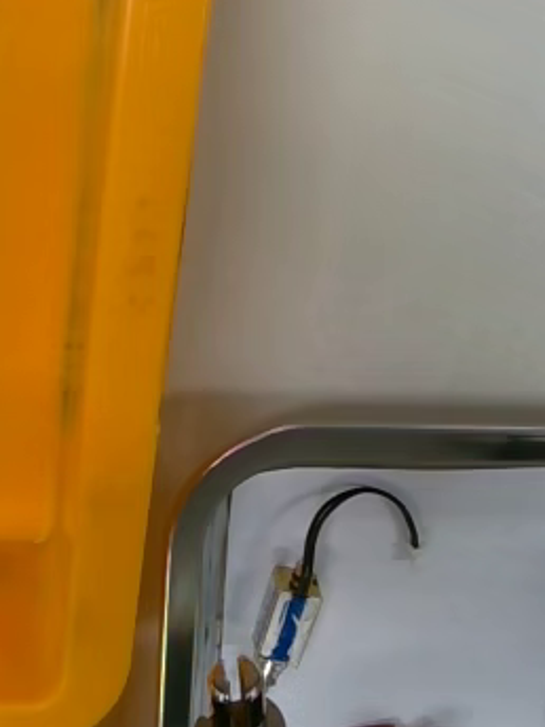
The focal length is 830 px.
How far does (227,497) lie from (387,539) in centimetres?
5.9

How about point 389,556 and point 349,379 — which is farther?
point 389,556

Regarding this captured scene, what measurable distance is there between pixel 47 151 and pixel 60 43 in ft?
0.090

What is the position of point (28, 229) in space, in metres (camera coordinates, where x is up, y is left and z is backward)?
(0.037, 0.067, -0.226)

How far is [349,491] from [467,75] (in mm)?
132

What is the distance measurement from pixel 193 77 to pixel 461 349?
14.1 centimetres

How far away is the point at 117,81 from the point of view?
155 mm

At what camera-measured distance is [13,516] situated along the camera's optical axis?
0.837 ft

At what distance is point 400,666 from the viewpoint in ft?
0.997

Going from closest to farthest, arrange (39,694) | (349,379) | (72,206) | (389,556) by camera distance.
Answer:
(39,694), (72,206), (349,379), (389,556)

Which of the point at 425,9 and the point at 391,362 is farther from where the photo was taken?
the point at 391,362

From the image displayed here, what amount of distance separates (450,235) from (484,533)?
0.348ft

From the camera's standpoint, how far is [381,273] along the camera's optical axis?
0.826ft

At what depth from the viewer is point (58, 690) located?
201mm

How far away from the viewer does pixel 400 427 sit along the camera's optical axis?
250mm

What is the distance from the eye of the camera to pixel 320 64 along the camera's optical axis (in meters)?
0.228

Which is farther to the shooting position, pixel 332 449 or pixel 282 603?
pixel 282 603

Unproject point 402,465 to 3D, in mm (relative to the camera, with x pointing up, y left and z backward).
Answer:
(-32, -40, -259)

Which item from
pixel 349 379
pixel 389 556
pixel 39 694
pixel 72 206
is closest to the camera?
pixel 39 694

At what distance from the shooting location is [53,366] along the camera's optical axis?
0.790 ft

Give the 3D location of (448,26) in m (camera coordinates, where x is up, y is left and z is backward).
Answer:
(0.093, -0.049, -0.231)

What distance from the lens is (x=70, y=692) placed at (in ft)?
0.662

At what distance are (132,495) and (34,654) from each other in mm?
63
